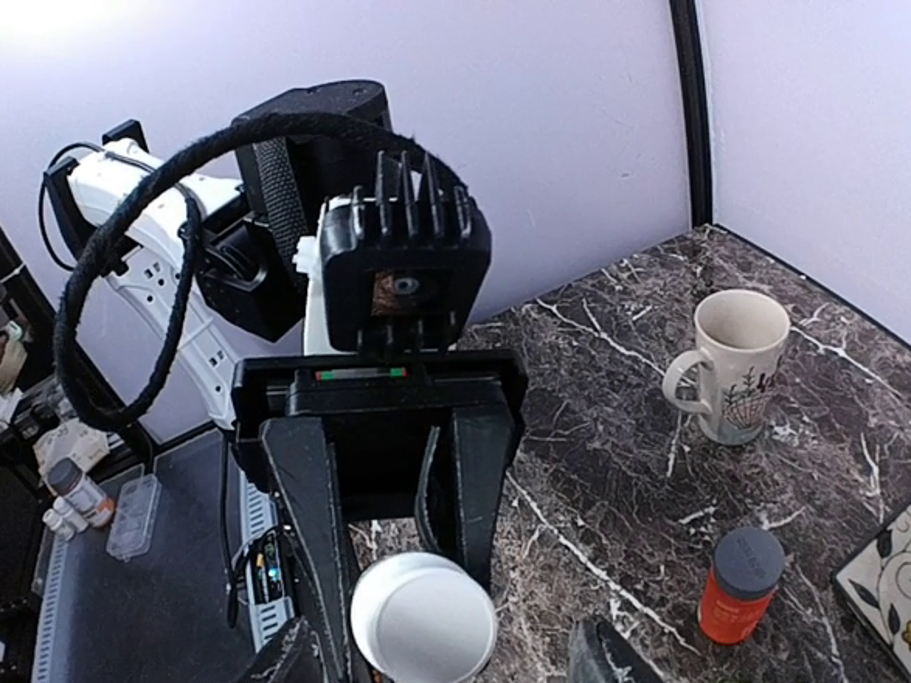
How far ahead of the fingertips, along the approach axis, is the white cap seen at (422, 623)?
about 0.009 m
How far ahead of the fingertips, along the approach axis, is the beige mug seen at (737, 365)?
about 0.318 m
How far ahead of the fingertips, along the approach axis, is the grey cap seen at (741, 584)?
about 0.145 m
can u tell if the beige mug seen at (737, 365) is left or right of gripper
right
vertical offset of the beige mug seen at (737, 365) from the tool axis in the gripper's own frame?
down 0.086 m
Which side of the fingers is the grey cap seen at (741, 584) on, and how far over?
right 0.196 m
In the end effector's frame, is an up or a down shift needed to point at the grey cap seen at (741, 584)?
down
